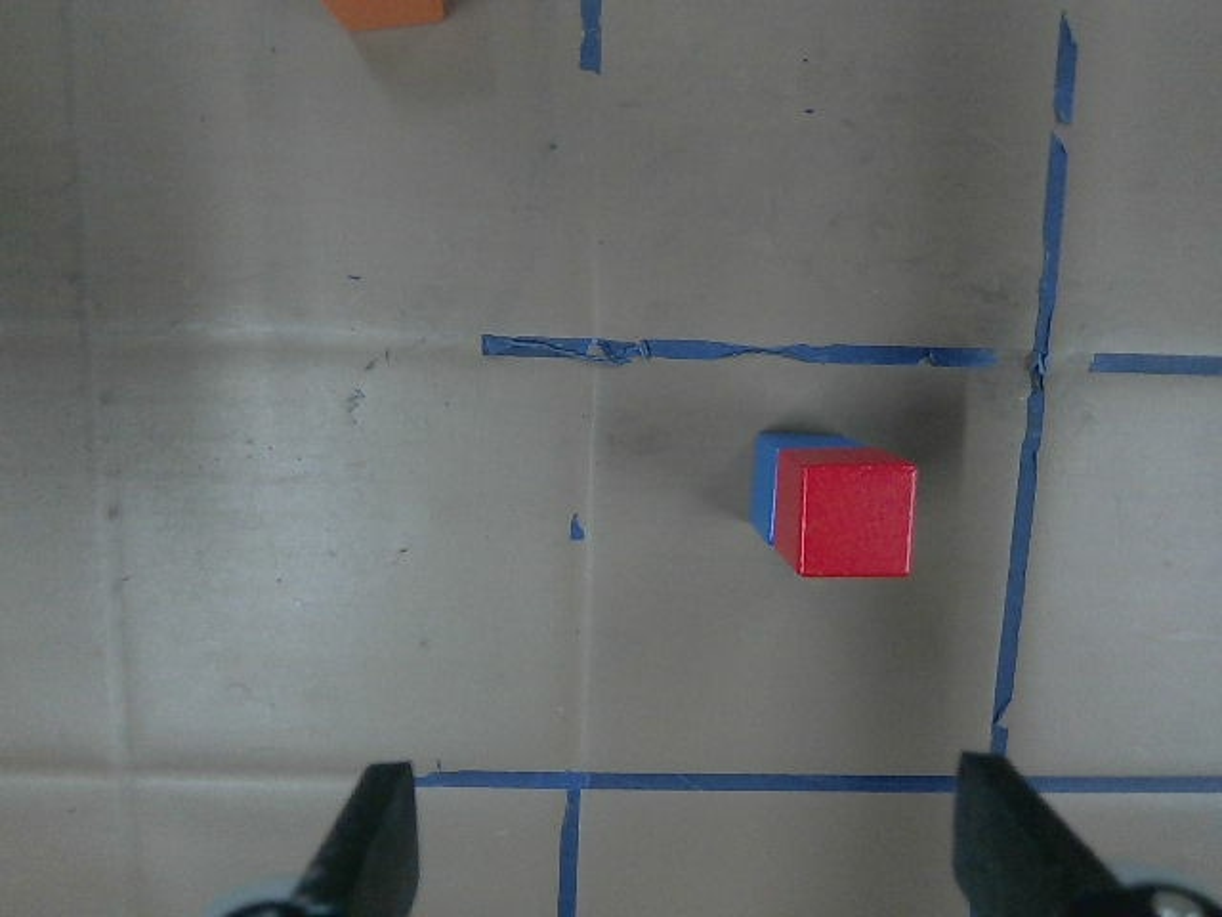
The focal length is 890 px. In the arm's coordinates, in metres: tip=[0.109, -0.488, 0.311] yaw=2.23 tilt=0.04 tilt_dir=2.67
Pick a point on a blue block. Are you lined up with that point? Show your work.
Blue block: pixel (770, 444)
Spot straight below the gripper: (618, 513)
Offset right in the picture: about 0.074 m
Offset up in the picture: about 0.038 m
Picture right, in the arm's axes = (cos(yaw), sin(yaw)) = (cos(2.23), sin(2.23)) = (-0.612, 0.790)
Picture up, in the arm's axes = (-sin(yaw), cos(yaw)) = (-0.790, -0.612)
Move = offset right * picture right + offset up * picture up = 0.074 * (-0.612, 0.790) + 0.038 * (-0.790, -0.612) = (-0.075, 0.035) m
New position = tip + move = (0.109, -0.488) + (-0.075, 0.035) = (0.034, -0.453) m
Distance to move = sqrt((-0.075)^2 + 0.035^2) = 0.083 m
Lined up (within 0.02 m)? 0.083 >= 0.02, so no
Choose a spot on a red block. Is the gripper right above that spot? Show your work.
Red block: pixel (846, 501)
Spot straight below the gripper: (618, 513)
Offset right in the picture: about 0.091 m
Offset up in the picture: about 0.018 m
Picture right, in the arm's axes = (cos(yaw), sin(yaw)) = (cos(2.23), sin(2.23)) = (-0.612, 0.790)
Picture up, in the arm's axes = (-sin(yaw), cos(yaw)) = (-0.790, -0.612)
Move = offset right * picture right + offset up * picture up = 0.091 * (-0.612, 0.790) + 0.018 * (-0.790, -0.612) = (-0.070, 0.061) m
New position = tip + move = (0.109, -0.488) + (-0.070, 0.061) = (0.039, -0.427) m
Distance to move = sqrt((-0.070)^2 + 0.061^2) = 0.093 m
Lined up (within 0.02 m)? 0.093 >= 0.02, so no
